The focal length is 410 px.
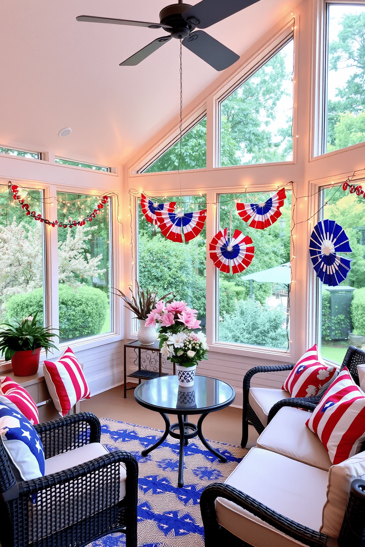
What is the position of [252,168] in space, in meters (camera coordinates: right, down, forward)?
(0.72, -1.08, 4.21)

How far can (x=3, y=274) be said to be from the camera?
3.76m

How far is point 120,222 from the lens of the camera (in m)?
5.03

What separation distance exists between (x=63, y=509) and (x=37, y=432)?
1.75 ft

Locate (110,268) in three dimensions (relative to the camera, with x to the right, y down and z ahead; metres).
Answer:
(-0.87, -0.06, 4.97)

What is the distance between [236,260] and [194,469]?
6.84 feet

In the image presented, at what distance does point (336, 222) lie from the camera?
3.50m

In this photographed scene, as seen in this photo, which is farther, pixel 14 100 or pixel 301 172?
pixel 301 172

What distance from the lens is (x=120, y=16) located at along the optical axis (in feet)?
10.2

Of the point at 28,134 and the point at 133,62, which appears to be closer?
the point at 133,62

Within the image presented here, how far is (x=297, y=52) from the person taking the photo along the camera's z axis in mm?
3914

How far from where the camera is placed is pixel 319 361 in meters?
3.16

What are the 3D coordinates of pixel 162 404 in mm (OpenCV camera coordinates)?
(-140, 911, 2855)

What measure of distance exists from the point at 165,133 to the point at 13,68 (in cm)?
199

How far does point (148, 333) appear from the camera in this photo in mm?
4547

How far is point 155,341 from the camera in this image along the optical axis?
15.4ft

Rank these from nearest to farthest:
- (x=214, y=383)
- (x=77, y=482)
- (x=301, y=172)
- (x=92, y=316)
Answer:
(x=77, y=482), (x=214, y=383), (x=301, y=172), (x=92, y=316)

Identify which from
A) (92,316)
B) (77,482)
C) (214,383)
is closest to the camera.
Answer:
(77,482)

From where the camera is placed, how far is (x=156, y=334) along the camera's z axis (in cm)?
458

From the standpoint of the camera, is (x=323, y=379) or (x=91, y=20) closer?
(x=91, y=20)

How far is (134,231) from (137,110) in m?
1.40

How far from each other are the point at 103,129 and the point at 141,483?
332 centimetres

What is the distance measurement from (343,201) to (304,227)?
524mm
